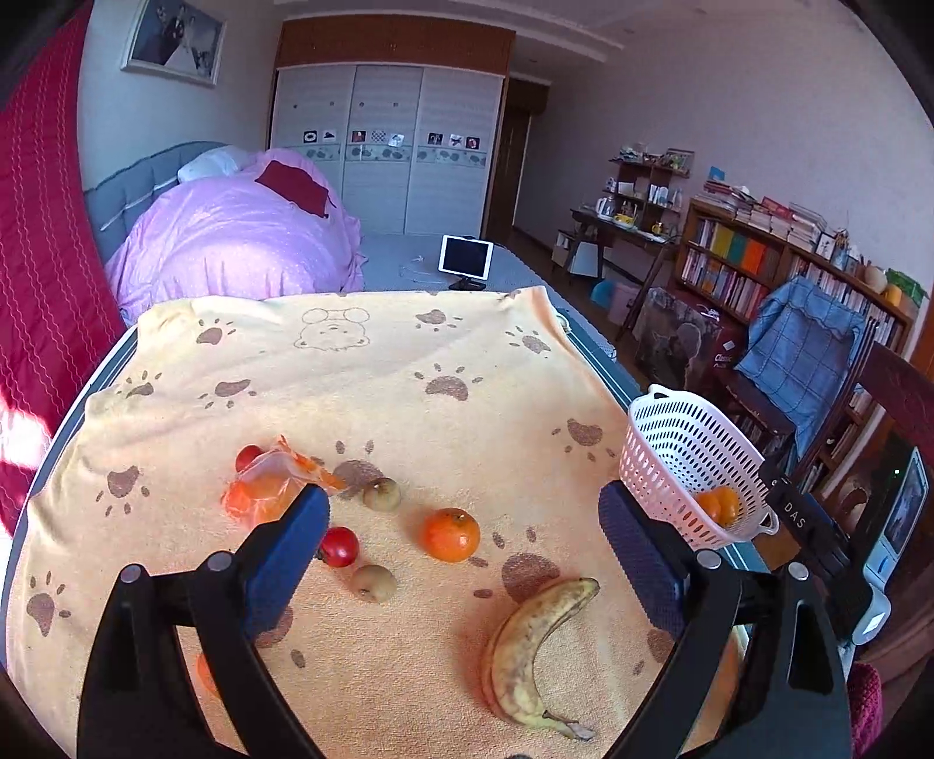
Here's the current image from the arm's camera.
The estimated depth of the pink duvet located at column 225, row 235 from the camera is 85.0cm.
The depth at the basket is 34.8cm.
In reality, the orange located at column 449, row 533 is 4.0cm wide.
